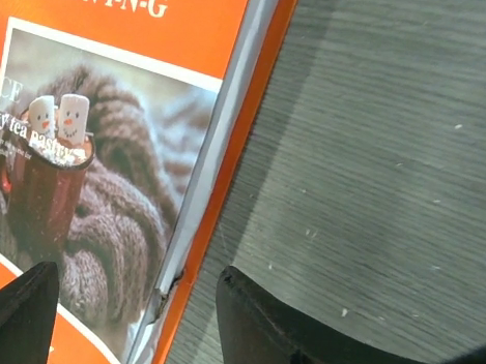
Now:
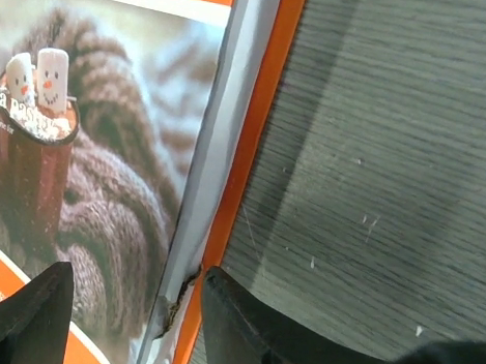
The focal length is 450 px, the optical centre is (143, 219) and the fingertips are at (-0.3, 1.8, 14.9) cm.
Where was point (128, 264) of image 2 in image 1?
[130, 264]
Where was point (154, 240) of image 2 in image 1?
[155, 243]
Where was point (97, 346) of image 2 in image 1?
[96, 335]
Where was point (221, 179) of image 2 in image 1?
[206, 199]
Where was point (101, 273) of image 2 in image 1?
[104, 273]
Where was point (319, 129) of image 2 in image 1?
[277, 167]
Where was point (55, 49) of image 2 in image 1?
[78, 95]
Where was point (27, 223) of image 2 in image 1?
[36, 234]
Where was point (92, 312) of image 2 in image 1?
[94, 306]
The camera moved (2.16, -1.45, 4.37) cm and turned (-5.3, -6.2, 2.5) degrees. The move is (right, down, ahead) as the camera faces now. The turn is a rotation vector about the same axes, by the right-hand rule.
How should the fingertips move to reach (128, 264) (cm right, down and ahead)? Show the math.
Same point in image 1: (130, 264)
Lens distortion: small
Corrected for the turn = (130, 264) rotated by (5.3, 6.2, -2.5) degrees = (180, 222)
Shift in x = 180 - 128 = 52 px
Pixels from centre = 180 - 143 = 37 px
Depth = (focal length × move right - pixels from centre × move ahead) / shift = (450 × 2.16 - 37 × 4.37) / 52 = (972 - 161.69) / 52 = 810.31 / 52 = 15.6 cm
Right of the camera = (x - centre x) × depth / focal length = (128 - 143) × 15.6 / 450 = -0.5 cm
Down from the camera = (y - centre y) × depth / focal length = (264 - 219) × 15.6 / 450 = 1.6 cm
From the fingertips = (right, down, depth) - fingertips = (-0.5, 1.6, 15.6) - (-0.3, 1.8, 14.9) = (-0.2, -0.2, 0.7) cm
Between the fingers? maybe
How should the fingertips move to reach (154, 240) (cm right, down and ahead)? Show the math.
Same point in image 1: (155, 243)
Lens distortion: small
Corrected for the turn = (155, 243) rotated by (5.3, 6.2, -2.5) degrees = (204, 200)
Shift in x = 204 - 154 = 50 px
Pixels from centre = 204 - 143 = 61 px
Depth = (focal length × move right - pixels from centre × move ahead) / shift = (450 × 2.16 - 61 × 4.37) / 50 = (972 - 266.57) / 50 = 705.43 / 50 = 14.1 cm
Right of the camera = (x - centre x) × depth / focal length = (154 - 143) × 14.1 / 450 = 0.3 cm
Down from the camera = (y - centre y) × depth / focal length = (240 - 219) × 14.1 / 450 = 0.7 cm
From the fingertips = (right, down, depth) - fingertips = (0.3, 0.7, 14.1) - (-0.3, 1.8, 14.9) = (0.6, -1.1, -0.8) cm
Between the fingers? maybe
